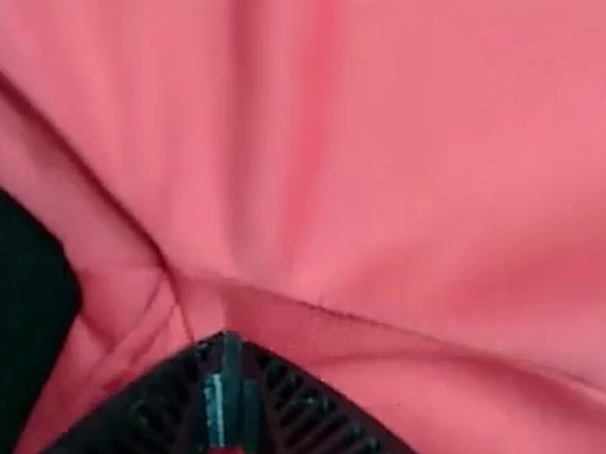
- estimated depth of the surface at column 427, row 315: 141 mm
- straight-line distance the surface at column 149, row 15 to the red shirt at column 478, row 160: 66 mm
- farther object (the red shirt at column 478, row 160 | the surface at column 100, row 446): the red shirt at column 478, row 160
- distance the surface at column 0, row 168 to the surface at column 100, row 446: 60 mm
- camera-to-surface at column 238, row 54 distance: 128 mm
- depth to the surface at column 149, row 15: 127 mm
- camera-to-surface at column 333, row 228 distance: 137 mm
